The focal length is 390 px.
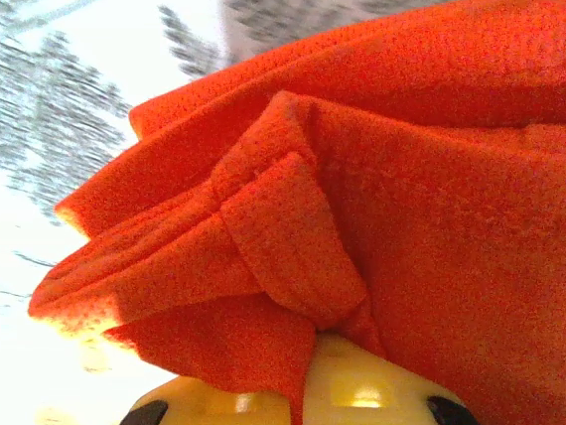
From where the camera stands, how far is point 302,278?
0.244 feet

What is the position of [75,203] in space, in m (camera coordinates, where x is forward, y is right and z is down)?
(0.088, -0.047, -0.002)

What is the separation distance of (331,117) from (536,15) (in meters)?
0.04

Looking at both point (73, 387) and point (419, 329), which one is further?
point (73, 387)

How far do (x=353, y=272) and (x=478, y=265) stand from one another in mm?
23

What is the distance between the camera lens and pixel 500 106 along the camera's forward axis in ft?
0.23

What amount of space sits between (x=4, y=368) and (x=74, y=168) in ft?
0.35

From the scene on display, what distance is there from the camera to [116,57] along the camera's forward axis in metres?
0.10

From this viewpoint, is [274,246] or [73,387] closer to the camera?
[274,246]

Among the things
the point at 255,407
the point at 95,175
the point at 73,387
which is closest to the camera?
the point at 255,407

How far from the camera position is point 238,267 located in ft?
0.24

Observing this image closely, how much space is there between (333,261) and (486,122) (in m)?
0.04

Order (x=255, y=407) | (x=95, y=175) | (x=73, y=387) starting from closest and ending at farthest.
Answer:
(x=255, y=407) < (x=95, y=175) < (x=73, y=387)

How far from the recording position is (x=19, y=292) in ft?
0.47

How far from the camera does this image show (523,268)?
0.229 ft

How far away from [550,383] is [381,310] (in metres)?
0.04

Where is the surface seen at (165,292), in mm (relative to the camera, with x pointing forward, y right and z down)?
(71, -22, 15)

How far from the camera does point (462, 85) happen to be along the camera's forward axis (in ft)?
0.22

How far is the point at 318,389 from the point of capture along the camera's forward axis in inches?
2.60

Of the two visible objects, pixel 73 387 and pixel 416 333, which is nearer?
pixel 416 333

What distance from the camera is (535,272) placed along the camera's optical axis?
69mm

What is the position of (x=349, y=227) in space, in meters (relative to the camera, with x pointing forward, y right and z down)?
(0.077, 0.013, 0.003)

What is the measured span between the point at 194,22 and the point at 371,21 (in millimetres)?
41
